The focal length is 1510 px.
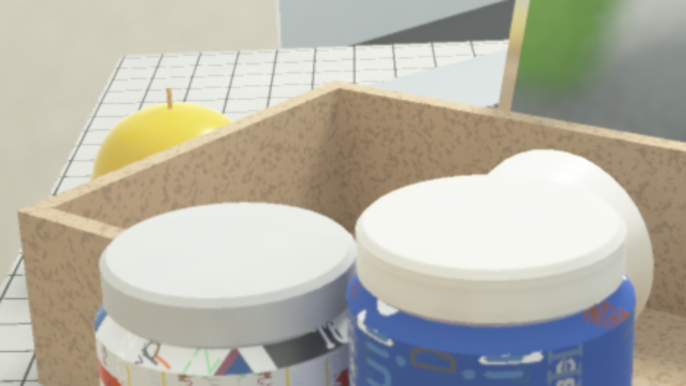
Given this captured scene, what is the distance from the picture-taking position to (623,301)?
37.8cm

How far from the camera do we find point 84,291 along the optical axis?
0.564m

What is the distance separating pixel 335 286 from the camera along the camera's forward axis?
404 millimetres

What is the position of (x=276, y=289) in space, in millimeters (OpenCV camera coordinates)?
(-17, 25, 393)

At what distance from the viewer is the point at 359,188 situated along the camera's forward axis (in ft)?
2.364

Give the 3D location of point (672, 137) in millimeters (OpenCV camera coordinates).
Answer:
(166, -28, 778)

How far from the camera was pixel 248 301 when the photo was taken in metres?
0.390

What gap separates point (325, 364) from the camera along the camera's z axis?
1.321ft

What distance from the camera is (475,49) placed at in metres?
1.040

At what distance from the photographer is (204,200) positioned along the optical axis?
2.125ft

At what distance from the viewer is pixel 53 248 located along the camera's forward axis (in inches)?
22.34
